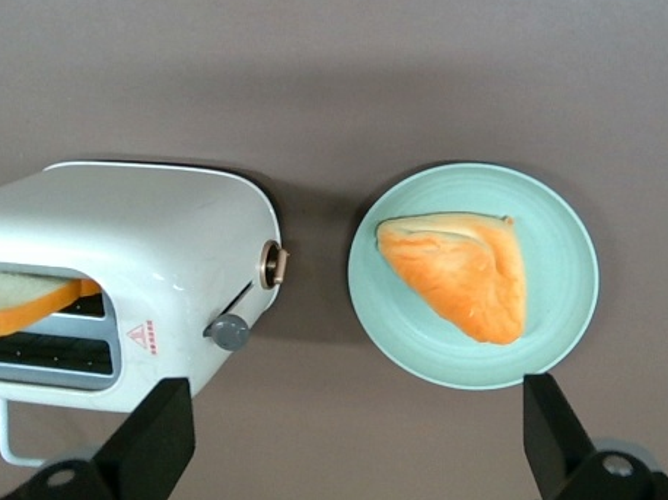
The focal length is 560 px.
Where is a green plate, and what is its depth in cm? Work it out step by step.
Position in the image: (419, 340)
Endpoints: (349, 276), (597, 276)
Apparent size = 597 - 349 = 248 px
True size ≈ 20.0 cm
Distance = focal length * true size / apparent size = 560 * 20.0 / 248 = 45.2 cm
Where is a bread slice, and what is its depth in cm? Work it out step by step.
Position in the image: (458, 260)
Endpoints: (403, 278), (524, 278)
Apparent size = 524 - 403 = 121 px
True size ≈ 9.5 cm
Distance = focal length * true size / apparent size = 560 * 9.5 / 121 = 44.0 cm
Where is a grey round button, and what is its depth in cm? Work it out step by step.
Position in the image: (228, 331)
Endpoints: (214, 319), (243, 343)
Apparent size = sqrt((243 - 214)^2 + (343 - 319)^2) = 38 px
True size ≈ 2.4 cm
Distance = focal length * true size / apparent size = 560 * 2.4 / 38 = 35.4 cm
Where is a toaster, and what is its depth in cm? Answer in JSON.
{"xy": [177, 241], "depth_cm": 35.5}
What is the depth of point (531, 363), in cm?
47.2
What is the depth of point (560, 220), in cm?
44.0
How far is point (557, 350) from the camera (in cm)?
46.5
